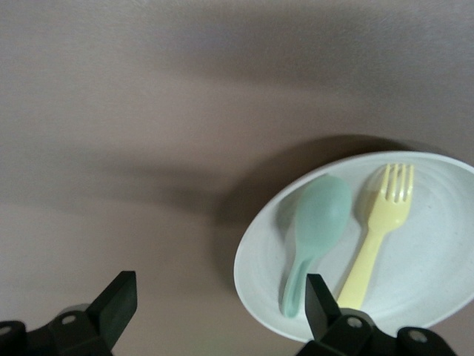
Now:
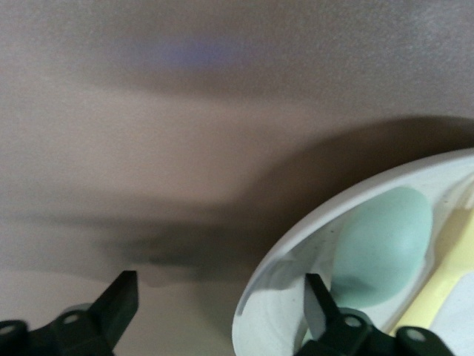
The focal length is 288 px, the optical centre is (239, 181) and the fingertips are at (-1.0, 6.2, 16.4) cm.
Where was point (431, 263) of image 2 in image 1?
[363, 228]
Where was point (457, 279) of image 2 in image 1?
[381, 238]
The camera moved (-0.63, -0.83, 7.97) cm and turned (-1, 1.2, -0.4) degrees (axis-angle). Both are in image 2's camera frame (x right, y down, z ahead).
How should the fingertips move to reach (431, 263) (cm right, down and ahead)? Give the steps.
Match in image 1: (363, 228)
Lens distortion: small
With the camera's turn undone = (363, 228) rotated by (1, -1.2, 0.4) degrees = (355, 223)
Shift in x = 355 − 431 = -76 px
Pixels from centre = 355 − 239 = 116 px
Depth = (focal length × move right − pixels from centre × move ahead) ÷ shift = (288 × (-0.63) − 116 × 7.97) ÷ (-76) = (-181.44 − 924.52) ÷ (-76) = -1105.96 ÷ (-76) = 14.6 cm
Right of the camera ≈ 9.9 cm
Down from the camera ≈ 4.2 cm
From the fingertips = (right, down, depth) − fingertips = (9.9, 4.2, 14.6) − (-1.0, 6.2, 16.4) = (10.9, -2.0, -1.8) cm
Between the fingers? no
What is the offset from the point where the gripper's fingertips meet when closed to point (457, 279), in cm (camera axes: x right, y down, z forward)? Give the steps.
Match in image 1: (381, 238)
Lens distortion: small
With the camera's turn undone = (381, 238) rotated by (1, -1.2, 0.4) degrees = (373, 233)
Shift in x = 373 − 457 = -84 px
Pixels from centre = 373 − 239 = 134 px
Depth = (focal length × move right − pixels from centre × move ahead) ÷ shift = (288 × (-0.63) − 134 × 7.97) ÷ (-84) = (-181.44 − 1067.98) ÷ (-84) = -1249.42 ÷ (-84) = 14.9 cm
Right of the camera = (x − centre x) × depth ÷ focal length = (457 − 239) × 14.9 ÷ 288 = 11.3 cm
Down from the camera = (y − centre y) × depth ÷ focal length = (279 − 181) × 14.9 ÷ 288 = 5.1 cm
From the fingertips = (right, down, depth) − fingertips = (11.3, 5.1, 14.9) − (-1.0, 6.2, 16.4) = (12.3, -1.1, -1.5) cm
Between the fingers? no
